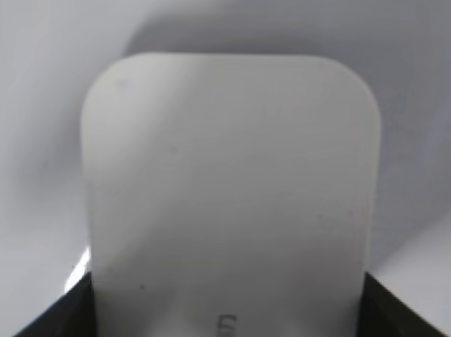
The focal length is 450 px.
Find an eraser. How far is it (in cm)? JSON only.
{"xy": [227, 213], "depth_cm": 10.0}
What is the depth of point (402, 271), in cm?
15.1
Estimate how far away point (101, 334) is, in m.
0.105
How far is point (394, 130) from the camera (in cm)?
13.3
